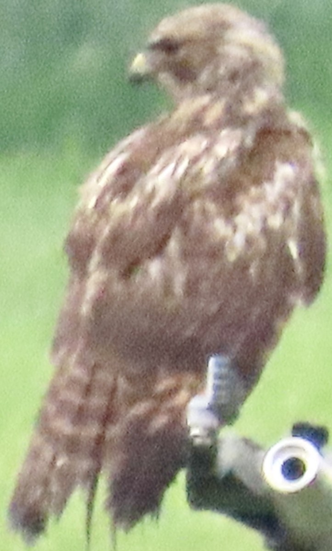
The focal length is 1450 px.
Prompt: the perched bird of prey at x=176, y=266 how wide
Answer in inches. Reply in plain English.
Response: 7 inches wide.

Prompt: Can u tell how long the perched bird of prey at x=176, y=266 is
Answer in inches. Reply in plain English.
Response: Best guess, 18 inches.

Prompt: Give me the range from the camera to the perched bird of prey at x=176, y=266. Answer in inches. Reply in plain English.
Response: That's 46 inches.

